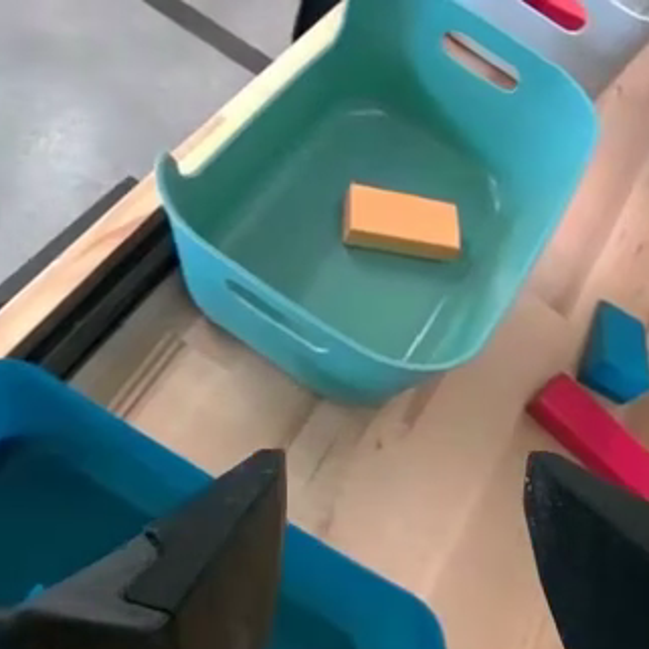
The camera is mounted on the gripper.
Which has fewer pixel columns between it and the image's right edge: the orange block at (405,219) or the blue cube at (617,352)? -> the blue cube
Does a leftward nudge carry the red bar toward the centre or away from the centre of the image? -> toward the centre
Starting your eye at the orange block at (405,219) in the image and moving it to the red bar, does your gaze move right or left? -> right
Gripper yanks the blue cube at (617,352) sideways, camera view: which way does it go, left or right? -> left
